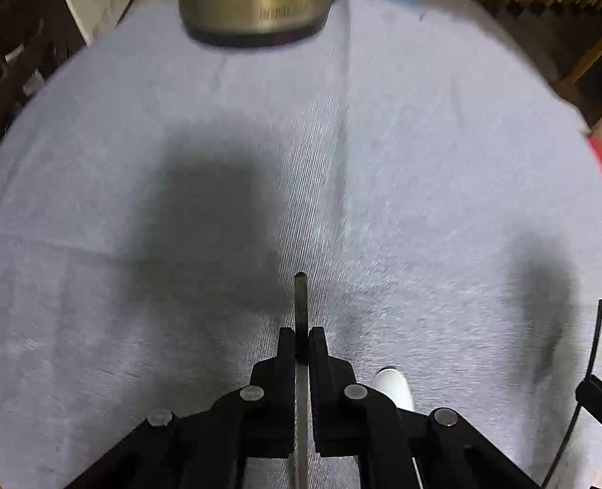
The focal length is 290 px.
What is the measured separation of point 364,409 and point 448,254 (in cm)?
16.5

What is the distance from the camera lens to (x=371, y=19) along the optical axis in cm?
28.5

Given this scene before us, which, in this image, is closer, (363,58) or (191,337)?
(191,337)

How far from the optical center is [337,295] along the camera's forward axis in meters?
0.18

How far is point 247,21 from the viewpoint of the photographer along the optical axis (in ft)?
0.70

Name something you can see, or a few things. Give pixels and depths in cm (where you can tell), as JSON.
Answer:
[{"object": "thin dark chopstick", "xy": [301, 301]}, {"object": "grey cloth", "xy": [416, 182], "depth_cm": 21.5}]

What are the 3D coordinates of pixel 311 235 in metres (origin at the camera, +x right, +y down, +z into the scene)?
(0.007, -0.006, 0.195)

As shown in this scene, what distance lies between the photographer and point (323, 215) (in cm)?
19.9

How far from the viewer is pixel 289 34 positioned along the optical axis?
9.69 inches

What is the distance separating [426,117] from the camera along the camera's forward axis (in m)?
0.24

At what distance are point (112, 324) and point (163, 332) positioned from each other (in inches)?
1.63

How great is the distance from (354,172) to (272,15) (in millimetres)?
179

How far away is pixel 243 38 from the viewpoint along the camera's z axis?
233 mm

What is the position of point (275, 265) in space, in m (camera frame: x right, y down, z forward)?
(-0.016, 0.014, 0.187)

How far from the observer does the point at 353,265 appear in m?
0.19

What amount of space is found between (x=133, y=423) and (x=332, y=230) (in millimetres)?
194

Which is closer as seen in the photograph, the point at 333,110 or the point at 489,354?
the point at 489,354
